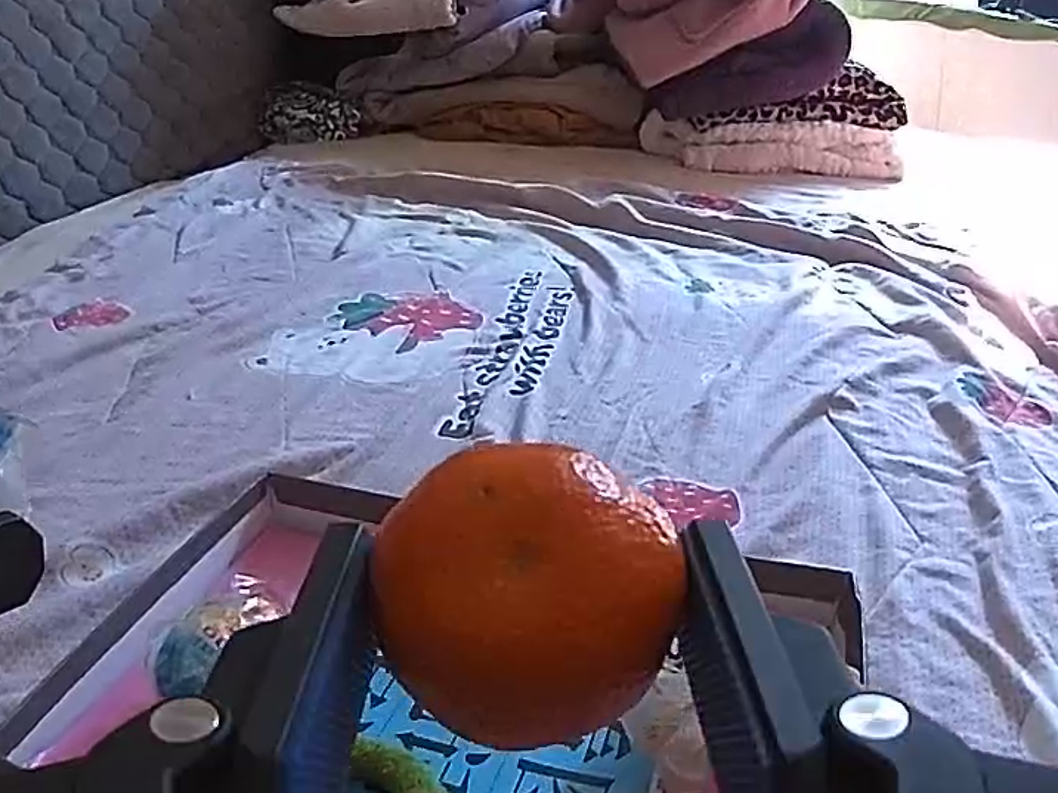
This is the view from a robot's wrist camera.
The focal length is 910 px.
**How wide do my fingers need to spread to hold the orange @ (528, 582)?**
3.7 centimetres.

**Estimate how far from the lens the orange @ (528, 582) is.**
9.7 centimetres.

